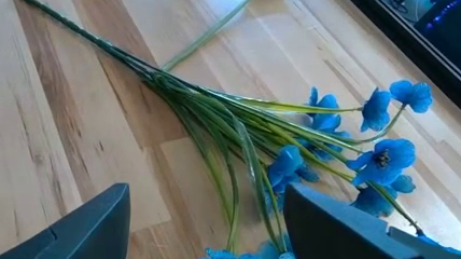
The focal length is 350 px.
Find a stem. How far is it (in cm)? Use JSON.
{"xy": [207, 36], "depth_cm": 31.4}
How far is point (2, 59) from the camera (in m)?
0.23
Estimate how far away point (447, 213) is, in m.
0.28
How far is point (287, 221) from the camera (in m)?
0.10
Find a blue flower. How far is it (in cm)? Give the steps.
Position in the image: (379, 165)
Opposite edges: (352, 182), (413, 145)
Size in the image = sqrt((413 - 352)^2 + (182 - 145)^2) = 71 px
Physical size ≈ 3.6 cm
Distance from the camera = focal length * physical size / size in the image = 350 * 3.6 / 71 = 17.7 cm
